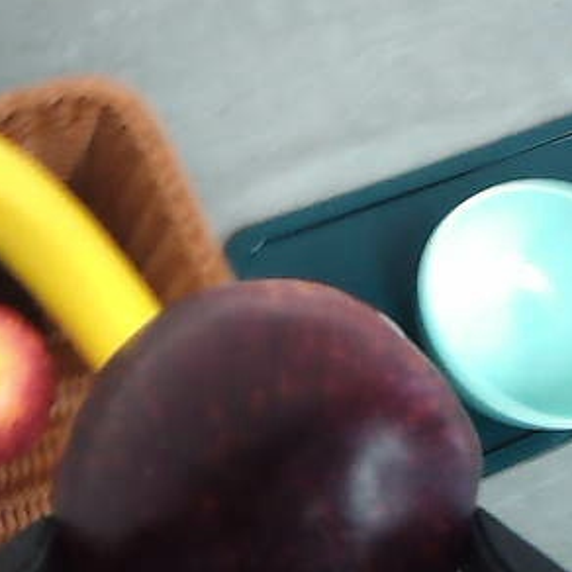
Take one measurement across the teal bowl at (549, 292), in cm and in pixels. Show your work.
Actual span ≈ 12.2 cm
Edge pixels: (552, 181), (552, 428)
Span in the image = 428 - 181 = 247 px
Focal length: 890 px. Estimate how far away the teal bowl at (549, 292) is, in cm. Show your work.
Depth = focal length · actual span / span in the image = 890 · 12.2 / 247 = 44.0 cm
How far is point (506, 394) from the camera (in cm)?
43.5
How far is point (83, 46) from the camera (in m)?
0.50
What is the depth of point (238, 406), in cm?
10.5
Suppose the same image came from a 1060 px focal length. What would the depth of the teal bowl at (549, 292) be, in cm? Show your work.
Depth = focal length · actual span / span in the image = 1060 · 12.2 / 247 = 52.4 cm
